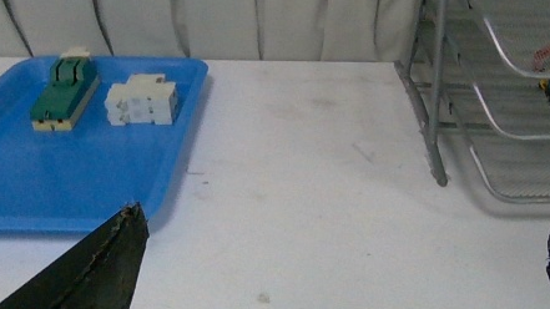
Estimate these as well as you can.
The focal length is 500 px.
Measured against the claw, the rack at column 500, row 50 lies right.
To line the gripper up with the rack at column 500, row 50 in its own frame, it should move 15.2 cm to the right and 8.5 cm down.
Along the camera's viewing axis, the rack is 38.5 cm out.
